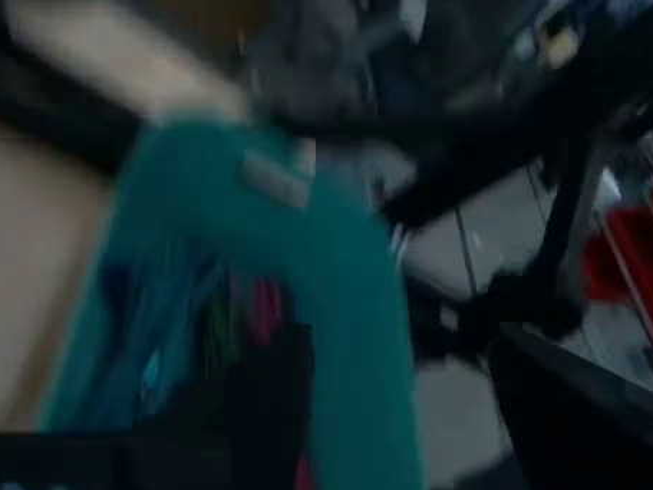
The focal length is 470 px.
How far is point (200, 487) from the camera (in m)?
0.048
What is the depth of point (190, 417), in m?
0.061
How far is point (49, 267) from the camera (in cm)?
26.1
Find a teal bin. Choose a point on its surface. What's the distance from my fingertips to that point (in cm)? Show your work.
Where the fingertips would meet: pixel (407, 344), depth ≈ 11.0 cm
Teal bin: pixel (302, 236), depth ≈ 34.8 cm
Forward = object depth − fingertip depth = 34.8 − 11.0 = 23.8 cm
Right of the fingertips ≈ -5.7 cm
Down from the fingertips ≈ -3.9 cm
Straight-line distance = √(forward² + right² + down²) = √(23.8² + (-5.7)² + (-3.9)²) = 24.8 cm
